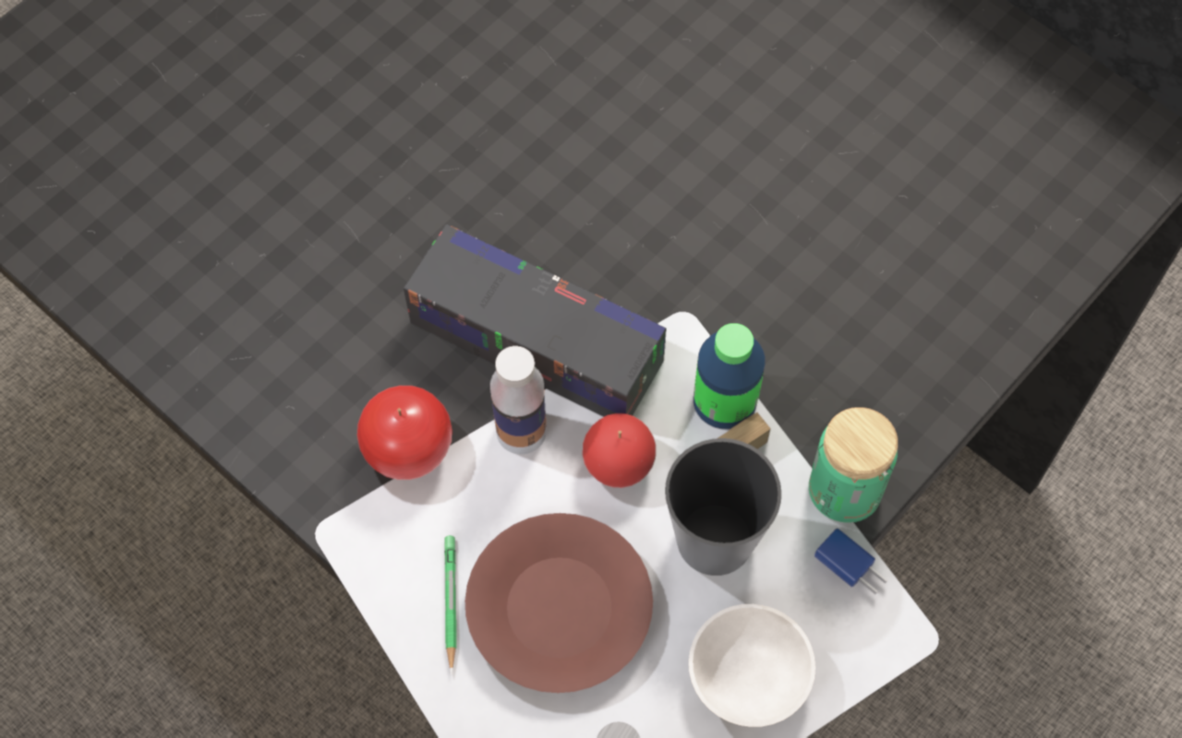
Question: Find the depth of the jar located at 853,465. A rough figure will do.
Answer: It's 1.4 meters away.

Question: I'd like the distance from the camera to the spot at pixel 723,627. A rough figure will do.
Answer: Roughly 1.4 meters.

Question: How far away does the spot at pixel 905,567 sit from the point where this was shot? A rough figure will do.
Answer: Around 2.3 meters.

Question: Can you tell how far the spot at pixel 960,470 is from the camera? A rough figure will do.
Answer: 2.4 meters, roughly.

